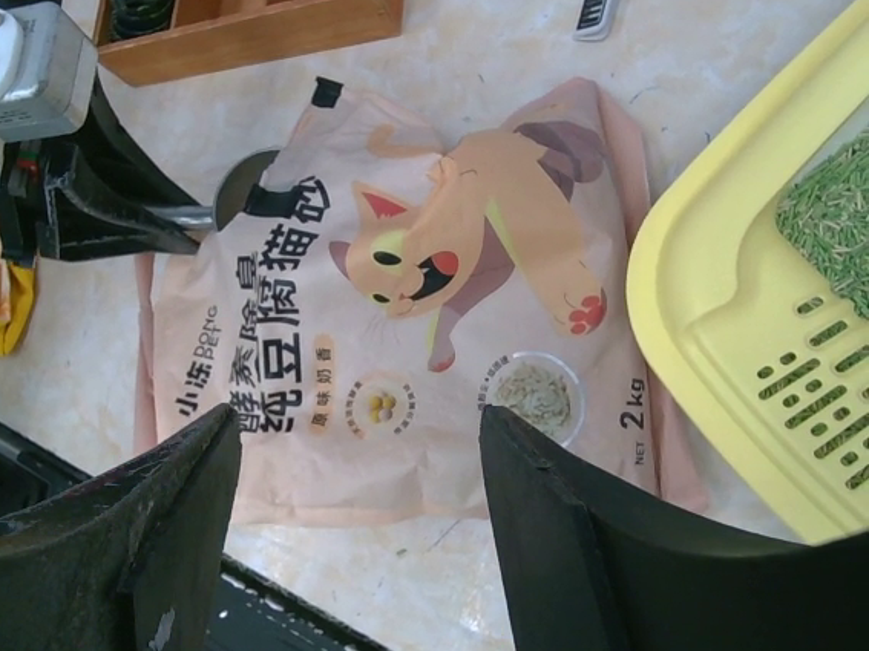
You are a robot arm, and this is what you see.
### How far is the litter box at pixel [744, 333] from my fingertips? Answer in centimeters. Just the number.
16.5

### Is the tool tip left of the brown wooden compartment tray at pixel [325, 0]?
nope

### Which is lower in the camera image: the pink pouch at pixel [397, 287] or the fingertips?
the fingertips

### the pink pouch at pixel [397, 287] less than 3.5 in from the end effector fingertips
nope

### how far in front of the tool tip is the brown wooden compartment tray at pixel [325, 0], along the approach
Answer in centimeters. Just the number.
35.5

